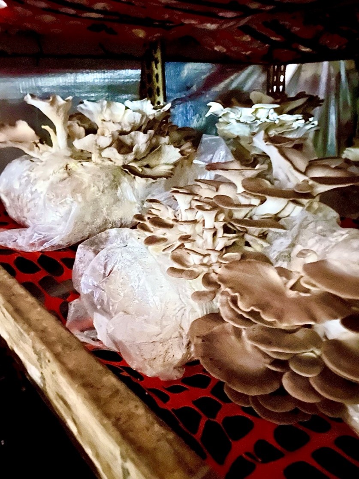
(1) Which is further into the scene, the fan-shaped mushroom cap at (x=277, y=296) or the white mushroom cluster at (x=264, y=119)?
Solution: the white mushroom cluster
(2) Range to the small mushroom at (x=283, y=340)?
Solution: 16.9in
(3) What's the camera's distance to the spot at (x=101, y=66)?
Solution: 40.6in
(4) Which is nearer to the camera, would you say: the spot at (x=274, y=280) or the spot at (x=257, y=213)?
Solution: the spot at (x=274, y=280)
